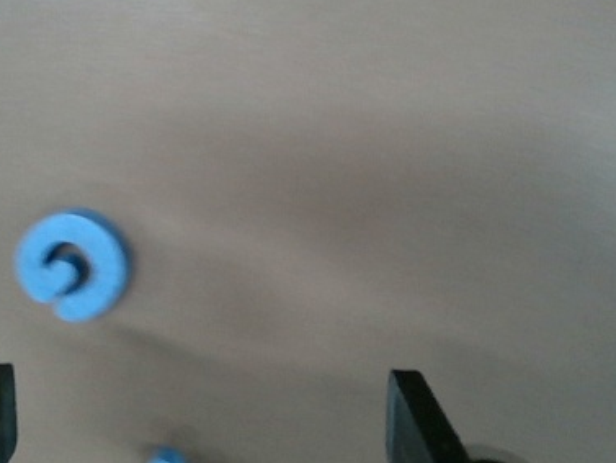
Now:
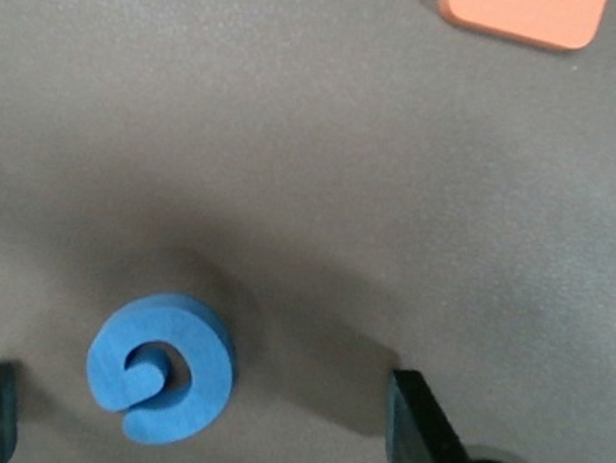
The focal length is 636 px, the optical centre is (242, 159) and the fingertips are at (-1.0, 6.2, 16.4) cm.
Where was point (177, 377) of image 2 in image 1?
[87, 268]
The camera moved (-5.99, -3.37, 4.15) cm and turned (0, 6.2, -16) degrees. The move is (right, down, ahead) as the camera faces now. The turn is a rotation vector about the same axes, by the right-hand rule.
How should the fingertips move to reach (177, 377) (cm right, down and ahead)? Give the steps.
In image 1: (87, 268)
Lens distortion: small
Corrected for the turn = (87, 268) rotated by (0, -6.2, 16) degrees = (-13, 213)
Shift in x = -13 - 177 = -190 px
Pixels from centre = -13 - 242 = -255 px
Depth = (focal length × move right - pixels from centre × move ahead) / shift = (636 × (-5.99) - (-255) × 4.15) / (-190) = (-3809.64 - (-1058.25)) / (-190) = -2751.39 / (-190) = 14.5 cm
Right of the camera = (x - centre x) × depth / focal length = (177 - 242) × 14.5 / 636 = -1.5 cm
Down from the camera = (y - centre y) × depth / focal length = (377 - 159) × 14.5 / 636 = 5.0 cm
Offset = (right, down, depth) - fingertips = (-1.5, 5.0, 14.5) - (-1.0, 6.2, 16.4) = (-0.5, -1.2, -1.9) cm
Would the fingertips close on that exact spot? maybe
